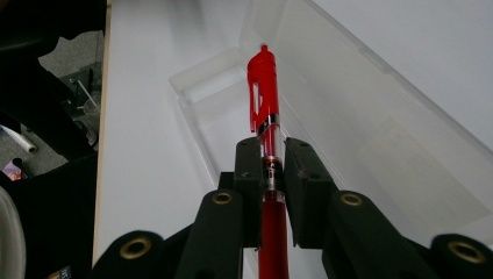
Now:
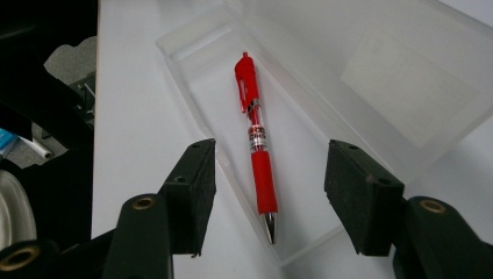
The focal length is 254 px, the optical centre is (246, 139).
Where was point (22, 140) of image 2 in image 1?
[5, 131]
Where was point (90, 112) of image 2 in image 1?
[81, 109]
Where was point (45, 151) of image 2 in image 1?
[30, 145]
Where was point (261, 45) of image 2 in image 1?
hidden
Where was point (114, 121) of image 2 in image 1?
[122, 155]
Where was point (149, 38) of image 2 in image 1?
[161, 68]
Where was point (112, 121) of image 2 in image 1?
[119, 155]
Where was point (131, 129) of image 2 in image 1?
[140, 166]
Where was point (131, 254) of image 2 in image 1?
on the gripper
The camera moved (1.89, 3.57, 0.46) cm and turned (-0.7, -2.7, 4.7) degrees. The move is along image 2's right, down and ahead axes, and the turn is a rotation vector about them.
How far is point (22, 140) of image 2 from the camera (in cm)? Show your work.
Match in image 1: (5, 131)
Lens distortion: small
Corrected for the turn = (5, 131) rotated by (0.7, 2.7, -4.7) degrees = (27, 147)
Disparity in y = 147 − 140 = 7 px, too small to triangulate
Estimated depth ≈ 131.3 cm
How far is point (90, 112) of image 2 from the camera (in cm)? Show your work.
Match in image 1: (81, 109)
Lens distortion: small
Corrected for the turn = (81, 109) rotated by (0.7, 2.7, -4.7) degrees = (95, 120)
Disparity in y = 120 − 112 = 8 px, too small to triangulate
Estimated depth ≈ 129.8 cm
